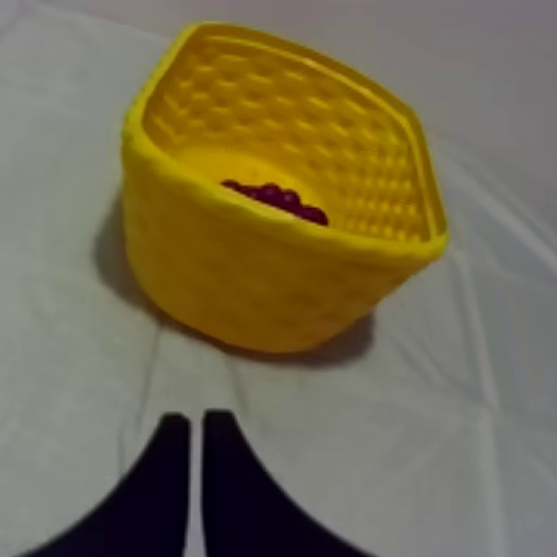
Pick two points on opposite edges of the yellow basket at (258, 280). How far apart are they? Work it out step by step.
True size ~ 15.7 cm
Opposite edges: (125, 125), (416, 271)
Apparent size = sqrt((416 - 125)**2 + (271 - 125)**2) = 326 px
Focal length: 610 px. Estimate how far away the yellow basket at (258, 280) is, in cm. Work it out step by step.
Depth = focal length * true size / apparent size = 610 * 15.7 / 326 = 29.4 cm
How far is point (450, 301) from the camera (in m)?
0.439
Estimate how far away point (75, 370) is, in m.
0.302
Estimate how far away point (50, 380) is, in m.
0.293
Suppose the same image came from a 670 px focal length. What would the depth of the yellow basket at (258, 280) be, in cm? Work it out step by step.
Depth = focal length * true size / apparent size = 670 * 15.7 / 326 = 32.3 cm
